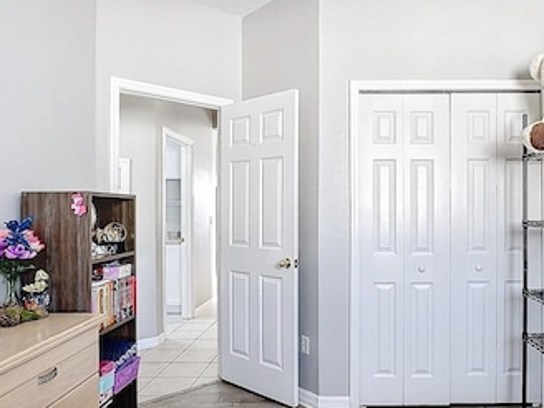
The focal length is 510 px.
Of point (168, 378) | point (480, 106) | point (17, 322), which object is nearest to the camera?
point (17, 322)

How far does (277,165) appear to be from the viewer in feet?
10.4

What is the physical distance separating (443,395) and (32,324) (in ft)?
7.38

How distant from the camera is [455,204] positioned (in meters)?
2.98

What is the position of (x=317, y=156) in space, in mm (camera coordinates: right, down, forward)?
(286, -285, 3073)

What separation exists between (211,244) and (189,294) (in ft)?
4.12

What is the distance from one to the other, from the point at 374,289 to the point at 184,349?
2.21m

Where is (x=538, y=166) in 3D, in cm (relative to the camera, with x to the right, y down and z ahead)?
(162, -23, 293)

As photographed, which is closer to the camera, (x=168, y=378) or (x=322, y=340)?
(x=322, y=340)

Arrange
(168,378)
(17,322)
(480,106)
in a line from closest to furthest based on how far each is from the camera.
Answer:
(17,322)
(480,106)
(168,378)

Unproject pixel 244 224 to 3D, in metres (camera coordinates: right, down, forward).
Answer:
(-0.16, 0.14, 3.41)

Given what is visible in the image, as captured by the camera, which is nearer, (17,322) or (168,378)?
(17,322)

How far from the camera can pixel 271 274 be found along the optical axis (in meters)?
3.22

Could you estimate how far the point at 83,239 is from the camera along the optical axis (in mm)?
2364

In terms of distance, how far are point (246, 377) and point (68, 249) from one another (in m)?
1.58

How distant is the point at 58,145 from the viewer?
9.10 ft

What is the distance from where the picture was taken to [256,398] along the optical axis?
10.8 ft

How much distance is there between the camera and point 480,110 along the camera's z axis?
296 centimetres

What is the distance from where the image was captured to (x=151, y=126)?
4757mm

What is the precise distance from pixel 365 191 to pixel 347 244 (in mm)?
340

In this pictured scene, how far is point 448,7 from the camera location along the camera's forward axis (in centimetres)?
296

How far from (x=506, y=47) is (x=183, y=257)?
13.6 feet

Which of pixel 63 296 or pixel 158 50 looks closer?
pixel 63 296
